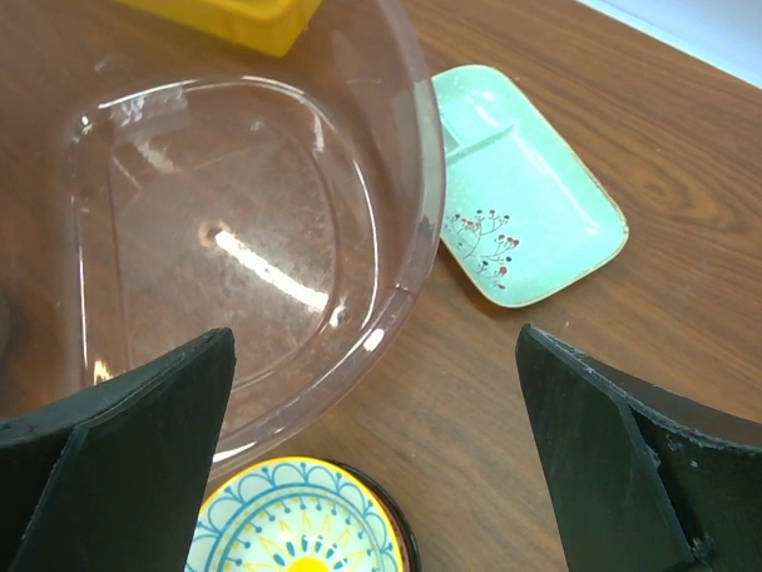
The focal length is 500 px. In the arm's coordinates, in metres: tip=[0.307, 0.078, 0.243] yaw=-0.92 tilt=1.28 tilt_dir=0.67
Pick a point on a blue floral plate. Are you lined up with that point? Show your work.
Blue floral plate: at (295, 514)
Going straight down, the gripper lands at: (391, 426)
Offset right in the picture ≈ -0.055 m
Offset up in the picture ≈ -0.055 m
Picture right, in the arm's axes = (cos(yaw), sin(yaw)) = (cos(-0.92), sin(-0.92)) = (0.606, -0.796)
Picture up, in the arm's axes = (-sin(yaw), cos(yaw)) = (0.796, 0.606)
Move = offset right * picture right + offset up * picture up = -0.055 * (0.606, -0.796) + (-0.055) * (0.796, 0.606) = (-0.077, 0.010) m
Target = tip + move = (0.307, 0.078) + (-0.077, 0.010) = (0.230, 0.088) m
Distance to move = sqrt((-0.077)^2 + 0.010^2) = 0.078 m
Lined up (within 0.02 m)? 0.078 >= 0.02, so no
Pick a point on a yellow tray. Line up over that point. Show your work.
Yellow tray: at (263, 8)
Going straight down, the gripper lands at: (391, 426)
Offset right in the picture ≈ -0.109 m
Offset up in the picture ≈ 0.348 m
Picture right, in the arm's axes = (cos(yaw), sin(yaw)) = (cos(-0.92), sin(-0.92)) = (0.606, -0.796)
Picture up, in the arm's axes = (-sin(yaw), cos(yaw)) = (0.796, 0.606)
Move = offset right * picture right + offset up * picture up = -0.109 * (0.606, -0.796) + 0.348 * (0.796, 0.606) = (0.211, 0.298) m
Target = tip + move = (0.307, 0.078) + (0.211, 0.298) = (0.518, 0.376) m
Distance to move = sqrt(0.211^2 + 0.298^2) = 0.365 m
Lined up already (within 0.02 m)? 0.365 >= 0.02, so no
